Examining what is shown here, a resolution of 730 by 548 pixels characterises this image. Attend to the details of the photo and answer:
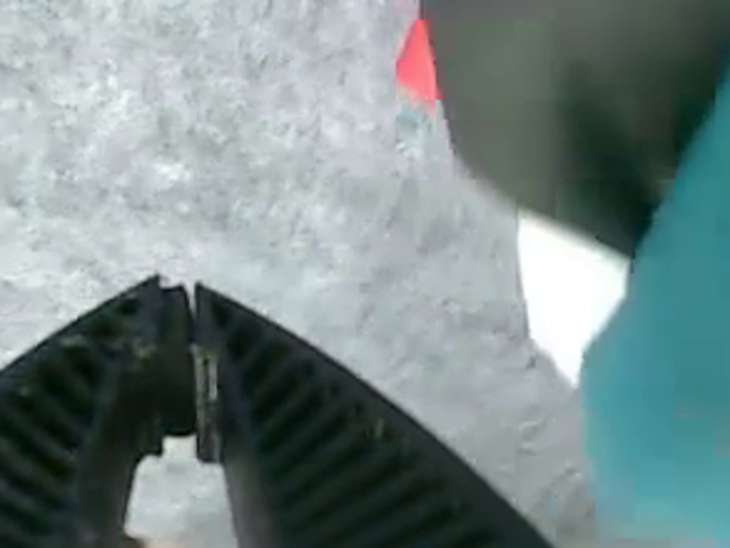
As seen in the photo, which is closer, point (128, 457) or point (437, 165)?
point (128, 457)

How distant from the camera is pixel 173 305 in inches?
5.06

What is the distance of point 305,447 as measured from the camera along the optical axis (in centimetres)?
10.7

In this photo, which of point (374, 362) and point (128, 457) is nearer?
point (128, 457)

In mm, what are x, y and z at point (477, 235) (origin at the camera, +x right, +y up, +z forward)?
(21, 7, 213)

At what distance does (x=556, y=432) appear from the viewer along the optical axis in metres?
0.244

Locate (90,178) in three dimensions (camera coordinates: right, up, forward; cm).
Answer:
(-5.0, 1.7, 20.4)

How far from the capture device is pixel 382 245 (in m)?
0.214

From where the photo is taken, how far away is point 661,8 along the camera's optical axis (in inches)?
4.92

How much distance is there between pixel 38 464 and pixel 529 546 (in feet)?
0.141

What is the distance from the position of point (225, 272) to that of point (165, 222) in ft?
0.053

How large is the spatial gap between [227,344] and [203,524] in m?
0.148

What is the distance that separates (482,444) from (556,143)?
12.7 cm

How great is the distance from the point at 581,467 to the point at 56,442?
0.542ft

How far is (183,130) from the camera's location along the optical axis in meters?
0.198

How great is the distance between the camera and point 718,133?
0.403 feet

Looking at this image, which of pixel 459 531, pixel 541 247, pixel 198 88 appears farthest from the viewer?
pixel 198 88

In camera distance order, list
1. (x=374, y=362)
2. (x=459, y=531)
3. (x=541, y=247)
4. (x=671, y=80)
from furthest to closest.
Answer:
1. (x=374, y=362)
2. (x=541, y=247)
3. (x=671, y=80)
4. (x=459, y=531)

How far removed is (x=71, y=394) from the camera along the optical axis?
11.2 centimetres

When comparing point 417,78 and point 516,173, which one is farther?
point 417,78

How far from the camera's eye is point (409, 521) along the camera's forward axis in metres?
0.098

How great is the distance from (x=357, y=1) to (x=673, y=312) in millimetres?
82

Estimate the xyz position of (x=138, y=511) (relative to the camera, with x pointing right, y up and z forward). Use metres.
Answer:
(-0.051, -0.054, 0.258)
